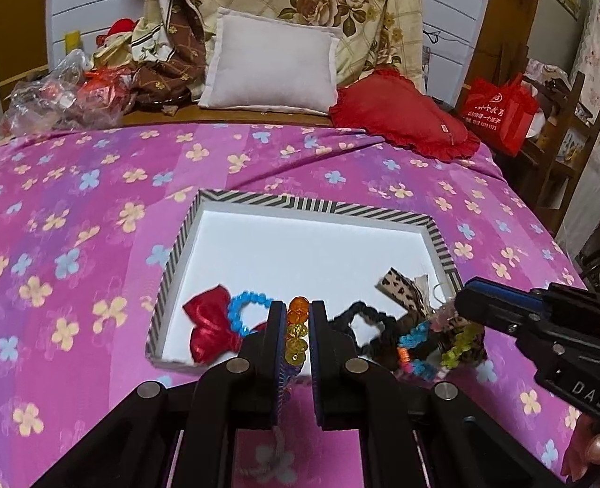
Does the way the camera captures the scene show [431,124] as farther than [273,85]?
No

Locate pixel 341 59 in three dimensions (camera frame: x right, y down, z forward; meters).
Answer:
(0.141, -0.624, 0.832)

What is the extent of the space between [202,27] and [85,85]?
386mm

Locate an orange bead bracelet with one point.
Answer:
(296, 331)

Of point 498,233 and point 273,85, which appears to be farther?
point 273,85

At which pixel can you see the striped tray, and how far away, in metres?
(317, 203), 0.372 metres

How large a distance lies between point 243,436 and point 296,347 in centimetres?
15.0

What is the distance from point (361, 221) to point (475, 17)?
3.951 ft

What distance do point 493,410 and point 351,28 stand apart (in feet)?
3.471

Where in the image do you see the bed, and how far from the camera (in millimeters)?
(63, 212), 330 millimeters

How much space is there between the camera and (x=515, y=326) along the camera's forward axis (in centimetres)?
11.2

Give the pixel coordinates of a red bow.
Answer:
[209, 326]

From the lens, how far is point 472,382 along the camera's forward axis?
0.254 metres

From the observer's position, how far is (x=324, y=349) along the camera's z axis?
0.089m

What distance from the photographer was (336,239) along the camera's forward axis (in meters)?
0.374

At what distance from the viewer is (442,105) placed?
42.04 inches

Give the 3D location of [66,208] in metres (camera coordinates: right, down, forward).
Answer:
(-0.359, -0.051, 0.336)

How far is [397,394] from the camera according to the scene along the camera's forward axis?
0.066 m

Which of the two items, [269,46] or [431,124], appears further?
[269,46]

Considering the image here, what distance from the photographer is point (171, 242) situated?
0.329m

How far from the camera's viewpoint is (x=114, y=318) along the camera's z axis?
0.811ft
